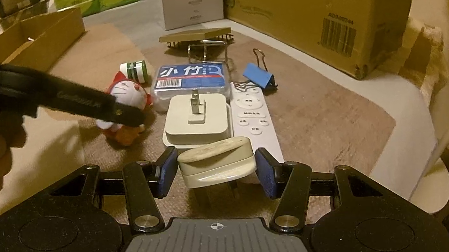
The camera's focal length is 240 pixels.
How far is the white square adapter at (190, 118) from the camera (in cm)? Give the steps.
True span ≈ 6.0 cm
Opposite edges: (165, 121), (230, 115)
Span in the image = √((230 − 165)² + (121 − 115)²) = 65 px
Distance = focal length × true span / span in the image = 240 × 6.0 / 65 = 22.2 cm
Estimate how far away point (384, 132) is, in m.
0.216
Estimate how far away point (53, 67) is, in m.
0.367
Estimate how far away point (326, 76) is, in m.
0.310
